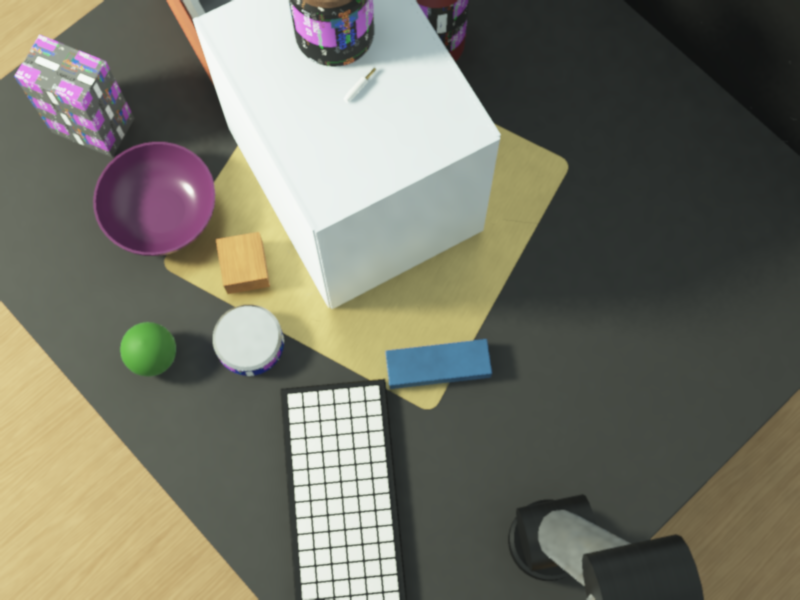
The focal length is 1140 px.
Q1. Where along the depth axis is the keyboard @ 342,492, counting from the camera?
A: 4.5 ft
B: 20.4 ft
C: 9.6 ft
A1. A

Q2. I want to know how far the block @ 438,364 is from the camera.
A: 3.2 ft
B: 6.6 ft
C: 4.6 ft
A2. C

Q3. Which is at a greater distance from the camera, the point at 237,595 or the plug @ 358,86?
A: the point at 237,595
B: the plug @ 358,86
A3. A

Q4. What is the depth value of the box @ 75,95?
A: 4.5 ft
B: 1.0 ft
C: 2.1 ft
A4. A

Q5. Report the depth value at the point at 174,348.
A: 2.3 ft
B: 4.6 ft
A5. B

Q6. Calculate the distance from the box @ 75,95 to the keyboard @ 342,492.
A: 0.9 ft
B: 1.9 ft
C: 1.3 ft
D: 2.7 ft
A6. B

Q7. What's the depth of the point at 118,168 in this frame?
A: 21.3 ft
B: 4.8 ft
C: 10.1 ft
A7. B

